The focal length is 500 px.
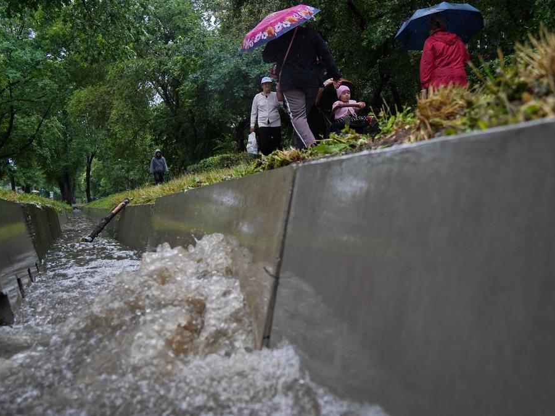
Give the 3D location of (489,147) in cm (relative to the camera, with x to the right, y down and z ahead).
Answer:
(77, -22, 178)

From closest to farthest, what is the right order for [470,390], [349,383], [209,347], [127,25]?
[470,390], [349,383], [209,347], [127,25]

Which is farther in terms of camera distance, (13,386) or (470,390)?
(13,386)

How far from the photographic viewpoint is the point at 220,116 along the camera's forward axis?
18459 millimetres

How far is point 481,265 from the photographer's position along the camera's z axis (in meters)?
1.74

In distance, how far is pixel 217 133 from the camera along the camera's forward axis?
2334cm

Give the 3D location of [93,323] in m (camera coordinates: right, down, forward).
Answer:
(-1.43, 0.90, 3.97)

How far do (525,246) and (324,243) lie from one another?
57.4 inches

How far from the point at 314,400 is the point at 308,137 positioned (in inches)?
187

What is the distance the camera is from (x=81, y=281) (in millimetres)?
6937

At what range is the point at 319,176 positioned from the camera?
3.20m

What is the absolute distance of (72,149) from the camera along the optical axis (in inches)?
1506

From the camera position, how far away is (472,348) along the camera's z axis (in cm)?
174

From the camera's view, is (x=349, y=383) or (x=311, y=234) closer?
(x=349, y=383)

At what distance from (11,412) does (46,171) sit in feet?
138

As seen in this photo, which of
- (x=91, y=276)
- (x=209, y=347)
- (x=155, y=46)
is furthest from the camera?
(x=155, y=46)

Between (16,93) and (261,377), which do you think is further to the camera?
(16,93)

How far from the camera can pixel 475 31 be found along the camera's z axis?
25.6 ft

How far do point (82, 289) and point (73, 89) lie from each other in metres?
25.1

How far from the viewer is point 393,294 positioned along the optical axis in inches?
86.5

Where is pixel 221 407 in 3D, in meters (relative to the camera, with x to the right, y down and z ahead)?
(-0.29, 1.03, 2.60)

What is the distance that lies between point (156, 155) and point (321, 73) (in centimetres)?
1388

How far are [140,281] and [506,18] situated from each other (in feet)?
31.1
